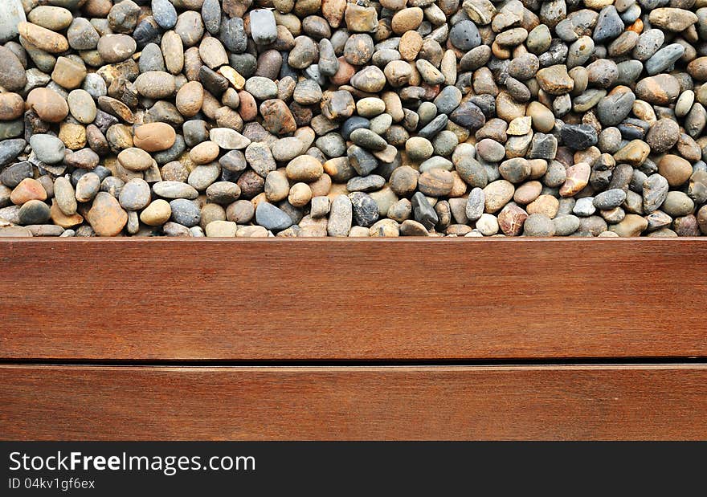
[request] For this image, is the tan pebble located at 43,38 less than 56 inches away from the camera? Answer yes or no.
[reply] yes
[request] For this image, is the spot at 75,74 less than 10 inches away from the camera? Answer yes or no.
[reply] no
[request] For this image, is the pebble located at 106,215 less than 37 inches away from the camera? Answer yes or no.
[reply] yes
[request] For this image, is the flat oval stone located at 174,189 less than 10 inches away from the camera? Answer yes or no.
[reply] no
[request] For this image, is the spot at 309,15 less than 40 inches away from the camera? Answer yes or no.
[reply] yes
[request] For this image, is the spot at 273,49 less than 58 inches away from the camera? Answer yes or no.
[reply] yes
